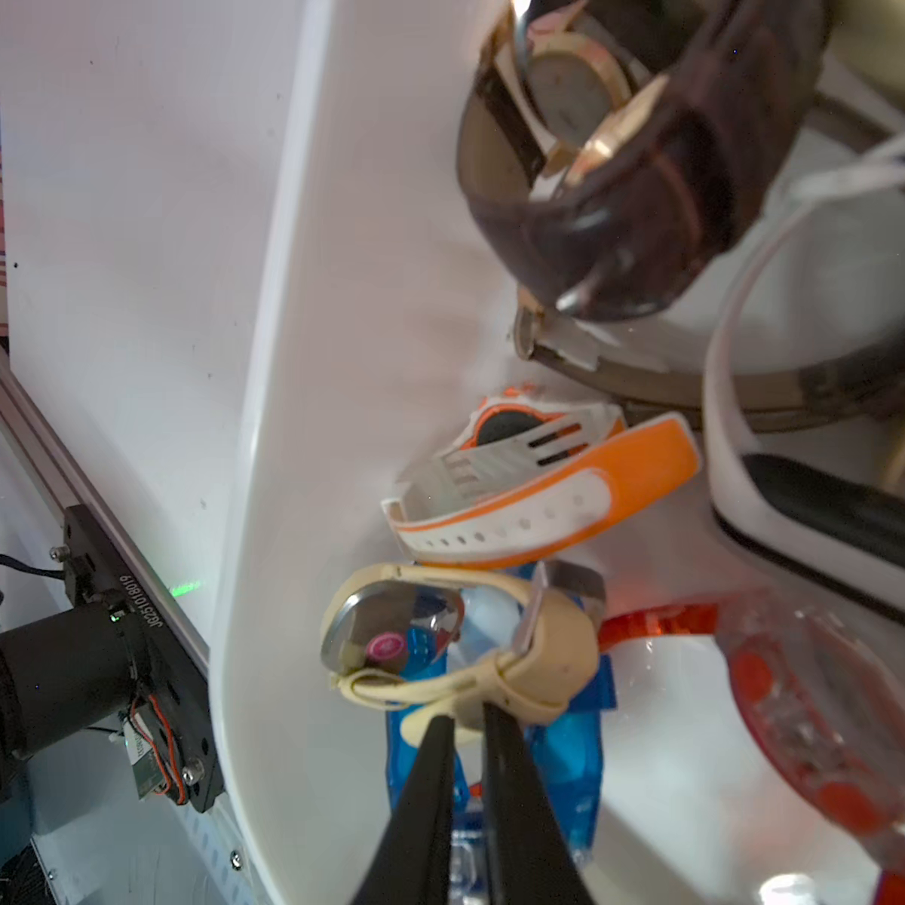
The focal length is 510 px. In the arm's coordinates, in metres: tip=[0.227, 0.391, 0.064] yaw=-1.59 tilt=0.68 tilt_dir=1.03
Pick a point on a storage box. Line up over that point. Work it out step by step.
Storage box: pixel (279, 469)
Spot straight below the gripper: (591, 631)
Gap right in the image: about -0.055 m
Gap up in the image: about 0.042 m
Image right, in the arm's axes = (cos(yaw), sin(yaw)) = (cos(-1.59), sin(-1.59)) = (-0.019, -1.000)
Image up, in the arm's axes = (-sin(yaw), cos(yaw)) = (1.000, -0.019)
Move = gap right * image right + gap up * image up = -0.055 * (-0.019, -1.000) + 0.042 * (1.000, -0.019) = (0.043, 0.054) m
Goal = tip + move = (0.227, 0.391) + (0.043, 0.054) = (0.270, 0.445) m
Length of the move = sqrt(0.043^2 + 0.054^2) = 0.069 m
Lined up before moving (within 0.02 m)? 0.069 >= 0.02, so no
